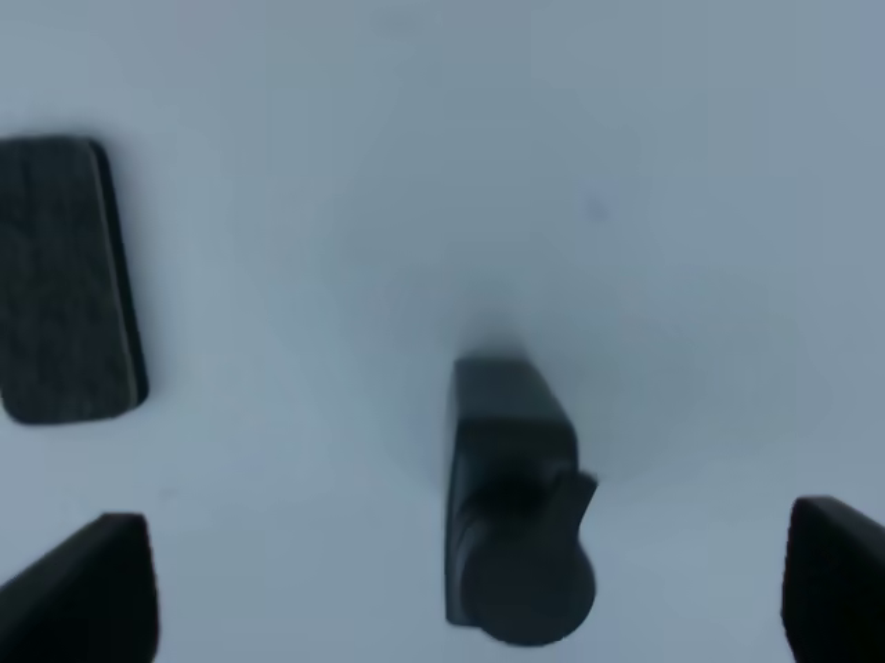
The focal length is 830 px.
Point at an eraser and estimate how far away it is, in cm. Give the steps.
Location: (62, 275)
Edges: (73, 137), (73, 421)
Apparent size = 421 − 137 = 284 px
Physical size ≈ 10.5 cm
Distance from the camera = focal length × physical size ÷ apparent size = 830 × 10.5 ÷ 284 = 30.7 cm
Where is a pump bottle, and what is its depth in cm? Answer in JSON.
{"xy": [513, 510], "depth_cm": 20.1}
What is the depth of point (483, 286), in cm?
32.1
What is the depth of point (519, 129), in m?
0.315
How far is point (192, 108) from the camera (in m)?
0.311
